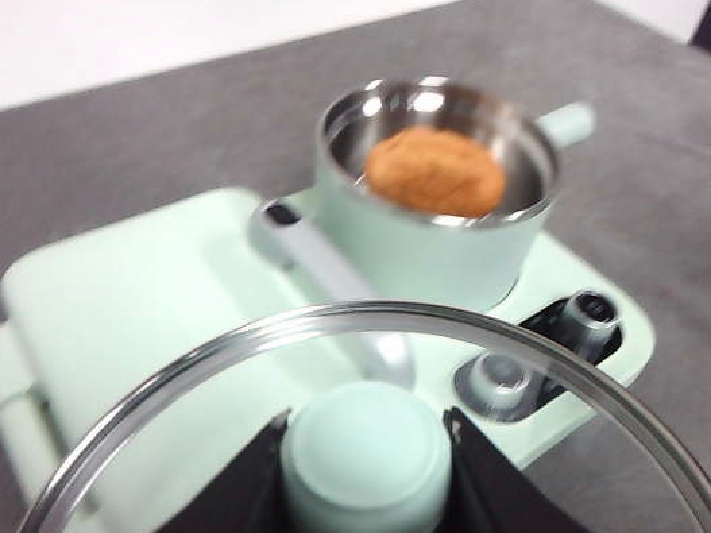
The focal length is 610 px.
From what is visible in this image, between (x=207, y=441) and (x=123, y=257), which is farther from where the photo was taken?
(x=123, y=257)

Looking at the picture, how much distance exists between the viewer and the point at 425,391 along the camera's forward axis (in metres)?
0.350

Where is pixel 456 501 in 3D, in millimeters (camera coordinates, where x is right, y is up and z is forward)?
(15, -36, 92)

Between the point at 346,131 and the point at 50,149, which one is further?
the point at 50,149

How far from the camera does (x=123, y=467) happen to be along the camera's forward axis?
0.914 ft

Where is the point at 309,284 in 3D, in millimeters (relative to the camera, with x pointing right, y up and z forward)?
(-27, -11, 366)

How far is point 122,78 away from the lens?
679 mm

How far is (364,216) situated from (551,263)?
166 mm

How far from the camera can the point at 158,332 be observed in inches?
13.13

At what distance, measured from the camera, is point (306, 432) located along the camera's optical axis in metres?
0.104

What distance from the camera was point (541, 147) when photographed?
1.332 ft

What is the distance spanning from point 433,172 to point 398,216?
0.200 ft

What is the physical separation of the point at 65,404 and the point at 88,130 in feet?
1.250

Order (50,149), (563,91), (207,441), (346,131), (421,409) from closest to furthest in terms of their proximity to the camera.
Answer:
(421,409) < (207,441) < (346,131) < (50,149) < (563,91)

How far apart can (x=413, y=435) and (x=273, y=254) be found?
10.71 inches

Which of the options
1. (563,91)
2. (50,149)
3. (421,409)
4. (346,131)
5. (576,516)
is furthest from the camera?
(563,91)

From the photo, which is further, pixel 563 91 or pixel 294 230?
pixel 563 91

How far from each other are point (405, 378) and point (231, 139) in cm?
39.1

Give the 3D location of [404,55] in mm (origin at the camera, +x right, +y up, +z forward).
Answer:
(61, 264, 777)

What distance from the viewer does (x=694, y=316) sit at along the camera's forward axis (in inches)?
19.68

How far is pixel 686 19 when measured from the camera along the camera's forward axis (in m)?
1.415

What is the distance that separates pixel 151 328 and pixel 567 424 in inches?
9.44

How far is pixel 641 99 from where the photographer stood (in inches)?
29.83
